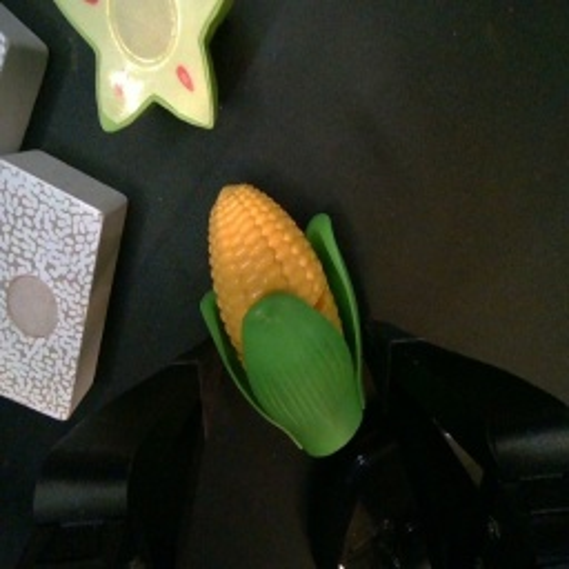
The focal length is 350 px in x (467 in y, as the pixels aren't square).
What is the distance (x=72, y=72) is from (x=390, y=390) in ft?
0.459

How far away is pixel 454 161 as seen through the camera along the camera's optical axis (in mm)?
129

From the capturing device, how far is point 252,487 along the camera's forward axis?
17.5cm

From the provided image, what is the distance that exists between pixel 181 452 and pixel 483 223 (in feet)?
0.426

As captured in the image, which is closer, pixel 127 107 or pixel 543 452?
pixel 543 452

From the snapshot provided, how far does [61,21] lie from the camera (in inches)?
4.52

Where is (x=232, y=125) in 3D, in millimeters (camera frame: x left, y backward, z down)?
(17, -125, -44)

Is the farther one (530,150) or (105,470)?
(530,150)

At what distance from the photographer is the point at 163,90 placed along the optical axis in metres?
0.094

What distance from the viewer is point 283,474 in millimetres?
173

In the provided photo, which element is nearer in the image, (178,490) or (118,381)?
(178,490)

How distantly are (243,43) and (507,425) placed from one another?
11.3cm

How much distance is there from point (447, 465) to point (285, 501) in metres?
0.096

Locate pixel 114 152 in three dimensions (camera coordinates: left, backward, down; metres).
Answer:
(0.061, -0.127, -0.038)

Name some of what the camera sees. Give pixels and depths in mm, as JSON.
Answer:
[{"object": "corn", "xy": [278, 312], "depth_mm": 103}, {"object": "grey block", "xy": [50, 278], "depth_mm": 119}]

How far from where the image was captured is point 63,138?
0.413ft

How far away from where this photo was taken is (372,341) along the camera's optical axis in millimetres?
135

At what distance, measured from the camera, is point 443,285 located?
0.471ft
